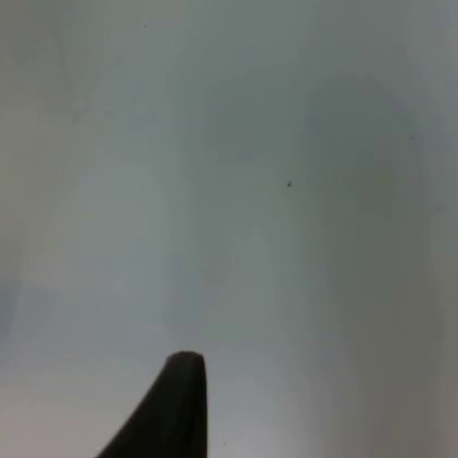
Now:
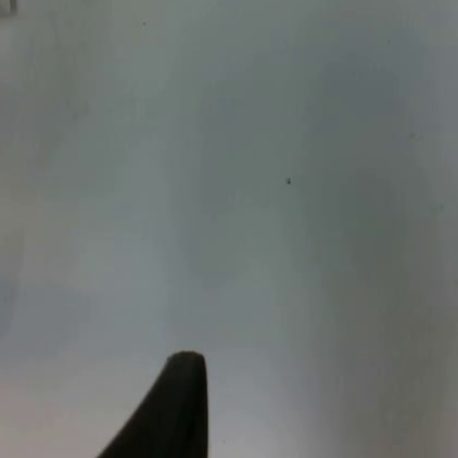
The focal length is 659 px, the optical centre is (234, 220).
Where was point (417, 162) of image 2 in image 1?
[416, 165]
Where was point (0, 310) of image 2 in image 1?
[1, 313]
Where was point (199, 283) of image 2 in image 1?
[199, 286]
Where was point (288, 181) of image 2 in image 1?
[288, 184]
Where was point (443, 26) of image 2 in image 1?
[441, 30]
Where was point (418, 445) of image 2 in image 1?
[417, 447]
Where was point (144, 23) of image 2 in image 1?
[145, 27]
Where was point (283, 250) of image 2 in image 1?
[283, 252]
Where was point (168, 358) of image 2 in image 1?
[168, 358]
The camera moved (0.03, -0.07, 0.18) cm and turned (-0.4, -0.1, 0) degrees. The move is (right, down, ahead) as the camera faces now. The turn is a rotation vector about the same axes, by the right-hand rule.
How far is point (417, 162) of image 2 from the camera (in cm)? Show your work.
Same point in image 1: (416, 165)
Lens distortion: small
With the camera's turn undone = (416, 165) rotated by (0.4, 0.1, 0) degrees = (417, 160)
Disparity in y = 160 − 162 = -2 px, too small to triangulate
Estimated depth ≈ 33.1 cm
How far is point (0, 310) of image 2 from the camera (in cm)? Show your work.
Same point in image 1: (1, 313)
Lens distortion: small
With the camera's turn undone = (1, 313) rotated by (0.4, 0.1, 0) degrees = (3, 308)
Disparity in x = 3 − 0 = 3 px, too small to triangulate
Estimated depth ≈ 32.8 cm
